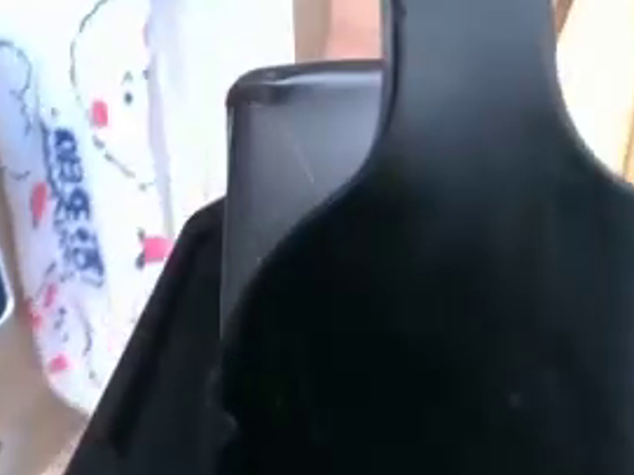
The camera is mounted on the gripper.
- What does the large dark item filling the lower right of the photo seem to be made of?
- black plastic
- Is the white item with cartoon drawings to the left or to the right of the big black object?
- left
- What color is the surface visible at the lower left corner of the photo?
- tan or light brown
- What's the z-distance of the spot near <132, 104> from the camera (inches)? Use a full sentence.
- From where the picture was taken, the spot near <132, 104> is about 15.3 in away.
